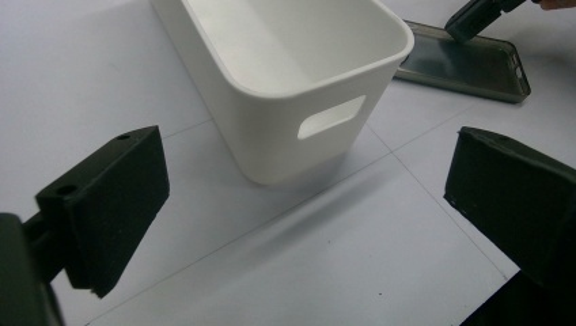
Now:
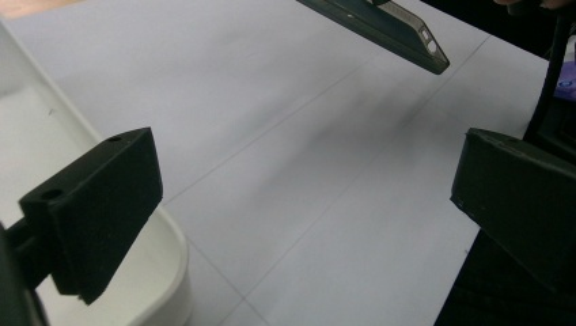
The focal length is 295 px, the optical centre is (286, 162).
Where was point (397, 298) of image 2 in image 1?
hidden
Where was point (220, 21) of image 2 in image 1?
out of view
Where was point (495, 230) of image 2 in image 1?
on the gripper
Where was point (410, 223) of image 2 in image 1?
[560, 137]
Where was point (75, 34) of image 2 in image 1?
out of view
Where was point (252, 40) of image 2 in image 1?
out of view
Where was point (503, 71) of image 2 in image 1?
out of view
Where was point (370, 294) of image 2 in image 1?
hidden
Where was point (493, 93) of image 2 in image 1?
out of view
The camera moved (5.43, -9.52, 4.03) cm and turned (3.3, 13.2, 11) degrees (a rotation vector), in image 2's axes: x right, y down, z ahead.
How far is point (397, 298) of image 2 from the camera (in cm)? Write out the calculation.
Match in image 1: hidden, so can't triangulate
Depth ~ 21.1 cm
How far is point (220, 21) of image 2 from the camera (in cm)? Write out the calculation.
Match in image 1: out of view, so can't triangulate
Depth ~ 38.4 cm
